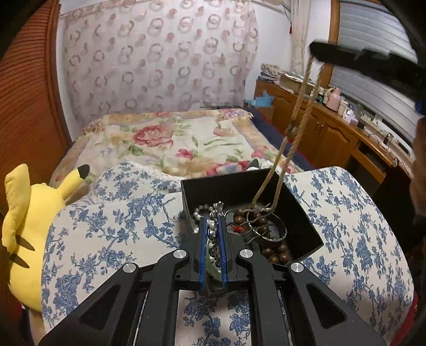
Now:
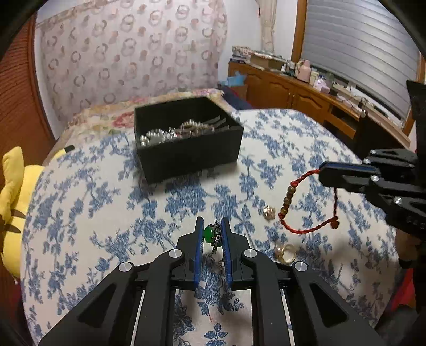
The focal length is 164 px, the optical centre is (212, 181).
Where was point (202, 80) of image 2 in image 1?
[228, 96]
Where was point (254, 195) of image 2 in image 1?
hidden
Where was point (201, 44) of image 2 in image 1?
[230, 59]
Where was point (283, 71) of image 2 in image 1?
[311, 96]
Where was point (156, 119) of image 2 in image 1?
[208, 195]
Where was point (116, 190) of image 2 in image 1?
hidden
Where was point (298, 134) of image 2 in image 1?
[348, 209]
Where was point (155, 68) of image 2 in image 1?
[181, 78]
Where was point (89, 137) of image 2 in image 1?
[107, 151]
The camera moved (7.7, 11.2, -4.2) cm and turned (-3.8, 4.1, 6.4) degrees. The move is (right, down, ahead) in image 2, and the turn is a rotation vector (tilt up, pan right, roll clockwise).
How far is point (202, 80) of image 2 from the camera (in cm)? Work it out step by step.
In image 1: (228, 96)
Lens distortion: too large to triangulate
Estimated depth ≈ 187.2 cm
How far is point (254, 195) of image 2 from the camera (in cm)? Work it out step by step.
In image 1: hidden, so can't triangulate
Estimated depth ≈ 19.4 cm
